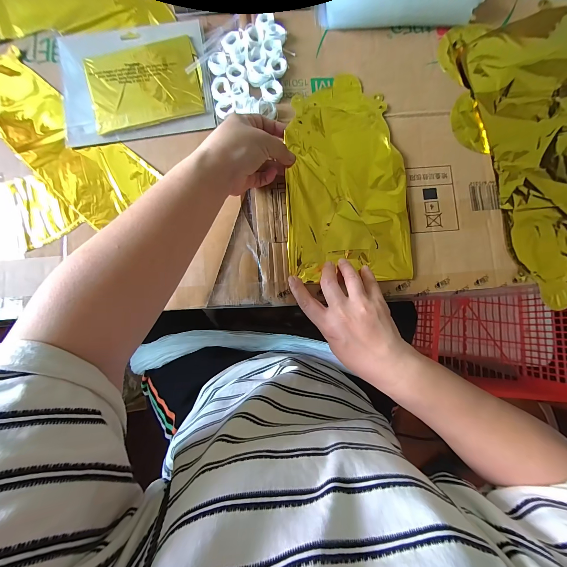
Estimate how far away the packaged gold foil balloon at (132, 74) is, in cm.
33.0
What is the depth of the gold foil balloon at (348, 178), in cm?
31.6
